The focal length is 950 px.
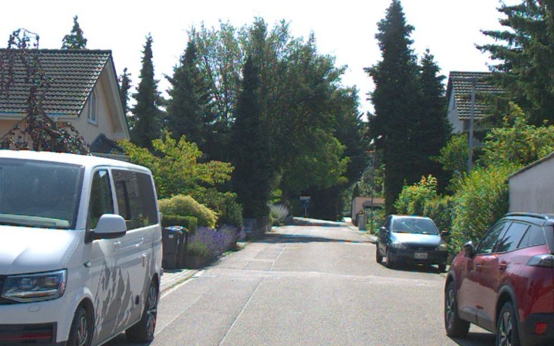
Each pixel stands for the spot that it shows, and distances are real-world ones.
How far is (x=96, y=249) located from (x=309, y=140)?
47363mm

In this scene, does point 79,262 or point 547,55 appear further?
point 547,55

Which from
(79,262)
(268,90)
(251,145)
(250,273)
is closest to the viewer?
(79,262)

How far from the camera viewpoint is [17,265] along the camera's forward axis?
6863 mm

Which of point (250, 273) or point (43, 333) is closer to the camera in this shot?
point (43, 333)

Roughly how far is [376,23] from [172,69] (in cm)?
1454

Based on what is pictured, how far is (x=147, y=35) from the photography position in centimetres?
4666

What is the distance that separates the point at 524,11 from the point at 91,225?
38164 millimetres

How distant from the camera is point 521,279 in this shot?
370 inches

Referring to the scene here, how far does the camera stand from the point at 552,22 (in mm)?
41114

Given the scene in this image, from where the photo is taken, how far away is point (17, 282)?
6.86 metres

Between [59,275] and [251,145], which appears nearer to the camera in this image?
[59,275]

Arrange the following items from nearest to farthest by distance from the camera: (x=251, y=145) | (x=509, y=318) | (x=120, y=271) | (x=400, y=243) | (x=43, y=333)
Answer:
1. (x=43, y=333)
2. (x=120, y=271)
3. (x=509, y=318)
4. (x=400, y=243)
5. (x=251, y=145)

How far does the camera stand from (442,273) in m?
24.9

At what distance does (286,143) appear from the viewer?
5234 cm

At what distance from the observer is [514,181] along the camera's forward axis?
21.1 metres

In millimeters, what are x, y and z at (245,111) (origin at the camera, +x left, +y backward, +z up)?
(1648, -49342, 3015)

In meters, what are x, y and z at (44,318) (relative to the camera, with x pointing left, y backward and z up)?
(1.72, -6.89, -1.03)

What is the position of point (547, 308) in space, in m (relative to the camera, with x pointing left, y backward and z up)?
(-2.49, -9.08, -1.20)

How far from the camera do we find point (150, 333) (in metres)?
10.3

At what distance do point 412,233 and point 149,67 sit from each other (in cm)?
2314

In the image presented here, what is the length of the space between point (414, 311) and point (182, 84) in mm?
32261

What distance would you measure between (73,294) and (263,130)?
42.5 m
